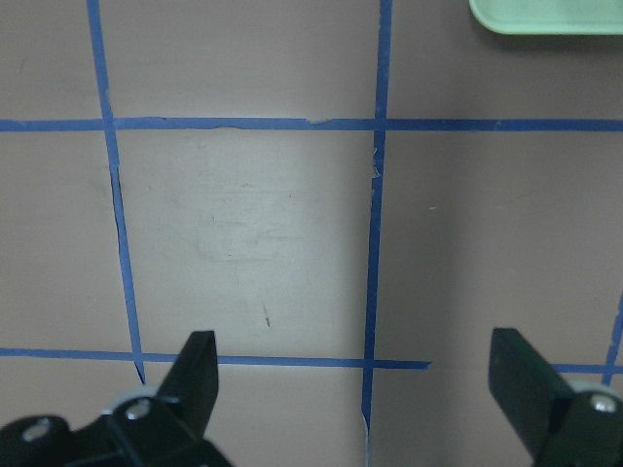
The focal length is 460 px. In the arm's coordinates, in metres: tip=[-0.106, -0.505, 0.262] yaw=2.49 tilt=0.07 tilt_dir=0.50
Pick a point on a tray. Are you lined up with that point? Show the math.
Tray: at (544, 15)
Spot straight below the gripper: (346, 197)
Gap right in the image ≈ 0.159 m
Gap up in the image ≈ 0.148 m
Image right, in the arm's axes = (cos(yaw), sin(yaw)) = (cos(2.49), sin(2.49)) = (-0.795, 0.606)
Image up, in the arm's axes = (-sin(yaw), cos(yaw)) = (-0.606, -0.795)
Move = gap right × image right + gap up × image up = 0.159 × (-0.795, 0.606) + 0.148 × (-0.606, -0.795) = (-0.216, -0.021) m
New position = tip + move = (-0.106, -0.505) + (-0.216, -0.021) = (-0.322, -0.526) m
Distance to move = √((-0.216)² + (-0.021)²) = 0.217 m
Lined up (within 0.02 m)? 0.217 ≥ 0.02, so no
